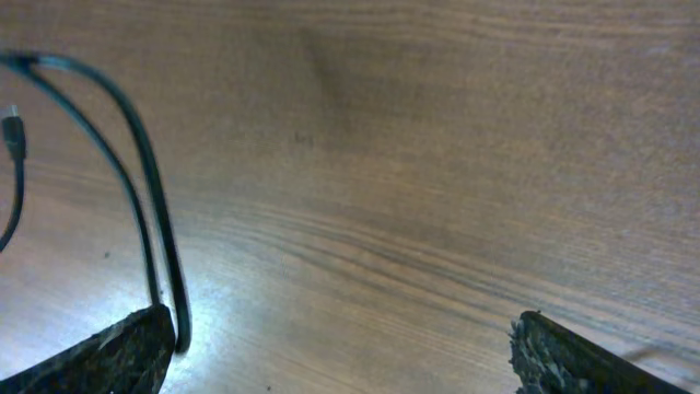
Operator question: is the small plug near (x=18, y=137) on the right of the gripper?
no

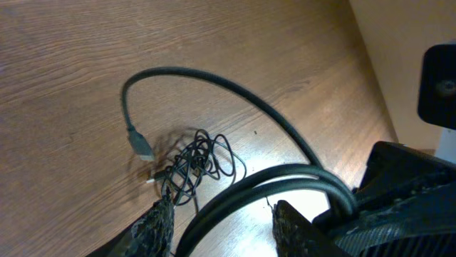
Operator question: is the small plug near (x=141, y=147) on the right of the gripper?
no

